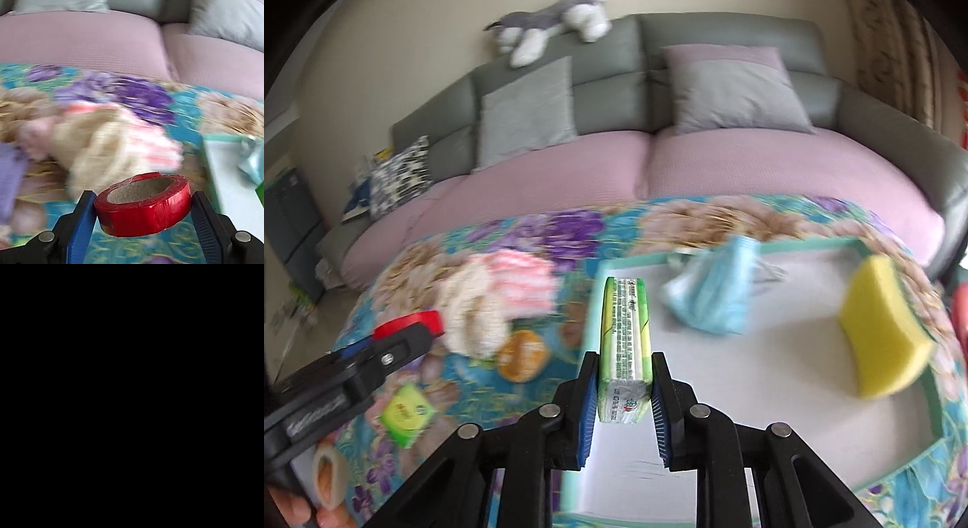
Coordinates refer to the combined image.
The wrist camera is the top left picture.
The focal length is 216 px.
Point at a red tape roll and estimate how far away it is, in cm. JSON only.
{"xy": [143, 205], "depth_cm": 9.3}
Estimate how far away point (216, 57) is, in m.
0.582
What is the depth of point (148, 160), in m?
0.239
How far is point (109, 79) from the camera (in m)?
0.394
